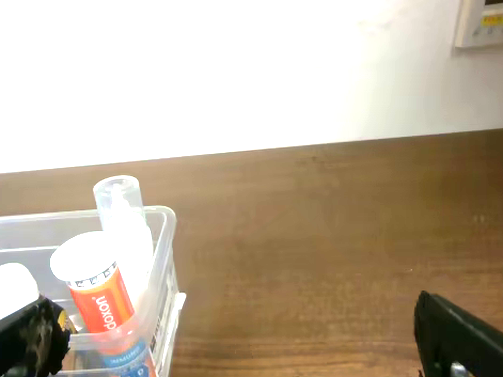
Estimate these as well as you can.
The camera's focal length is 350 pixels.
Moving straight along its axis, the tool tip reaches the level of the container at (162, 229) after 160mm.
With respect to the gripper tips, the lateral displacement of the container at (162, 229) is 46mm to the left.
